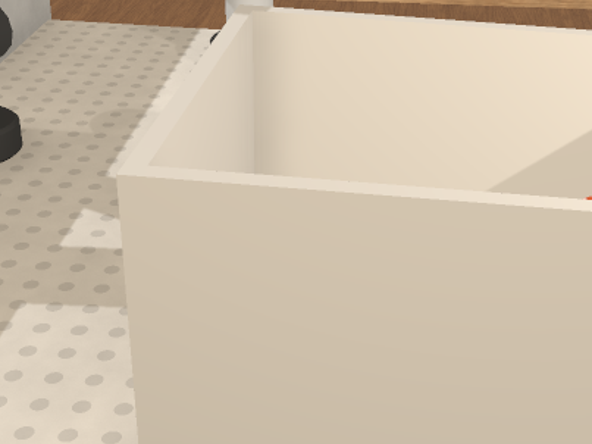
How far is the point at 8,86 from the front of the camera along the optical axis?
122.0 cm

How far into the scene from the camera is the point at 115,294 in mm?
837

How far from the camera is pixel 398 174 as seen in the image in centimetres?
83.1

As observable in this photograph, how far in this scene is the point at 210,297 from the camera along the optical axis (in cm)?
56.7

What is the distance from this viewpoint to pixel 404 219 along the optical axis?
0.524 meters

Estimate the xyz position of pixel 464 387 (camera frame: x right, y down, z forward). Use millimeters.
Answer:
(96, 94, 570)

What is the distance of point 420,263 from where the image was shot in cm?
53.5

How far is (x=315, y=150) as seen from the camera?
833mm

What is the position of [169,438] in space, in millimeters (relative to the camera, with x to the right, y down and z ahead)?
(-74, 129, 622)

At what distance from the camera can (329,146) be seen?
829 mm

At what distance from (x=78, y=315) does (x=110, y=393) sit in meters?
0.103

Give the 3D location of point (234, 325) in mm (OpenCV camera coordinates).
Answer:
(-34, 58, 574)

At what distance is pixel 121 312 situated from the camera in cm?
81.6
